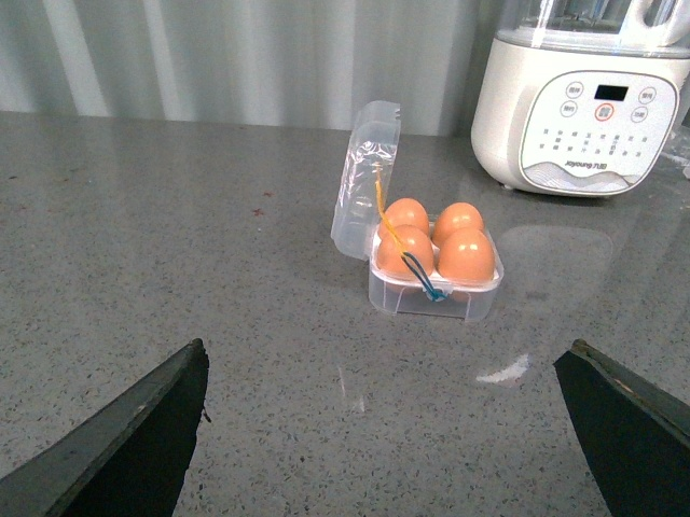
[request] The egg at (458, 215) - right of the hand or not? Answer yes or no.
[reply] yes
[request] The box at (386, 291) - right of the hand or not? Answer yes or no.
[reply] yes
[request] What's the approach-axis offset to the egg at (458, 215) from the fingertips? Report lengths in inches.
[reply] 9.3 inches along the approach axis.
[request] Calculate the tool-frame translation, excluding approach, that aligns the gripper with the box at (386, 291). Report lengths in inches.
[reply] Move the gripper 0.9 inches right and 4.1 inches down.
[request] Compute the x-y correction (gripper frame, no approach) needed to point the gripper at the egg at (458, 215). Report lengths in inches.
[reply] It's 3.2 inches right and 2.7 inches down.
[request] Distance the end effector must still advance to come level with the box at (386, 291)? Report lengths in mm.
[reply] Estimated 185 millimeters.
